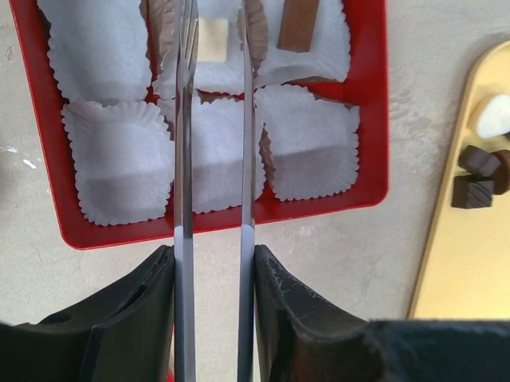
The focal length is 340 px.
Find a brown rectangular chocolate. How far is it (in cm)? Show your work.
Position in the image: (300, 40)
Endpoints: (281, 21), (314, 27)
Span in the image = sqrt((314 - 281)**2 + (27 - 21)**2) = 34 px
Real span ~ 2.2 cm
Depth = focal length * real span / span in the image = 340 * 2.2 / 34 = 22.0 cm
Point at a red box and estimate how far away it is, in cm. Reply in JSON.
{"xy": [363, 91], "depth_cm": 22.5}
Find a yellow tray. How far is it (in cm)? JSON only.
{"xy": [490, 278], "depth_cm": 31.0}
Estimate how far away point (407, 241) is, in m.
0.293
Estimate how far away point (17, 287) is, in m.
0.260
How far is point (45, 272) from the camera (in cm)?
26.0
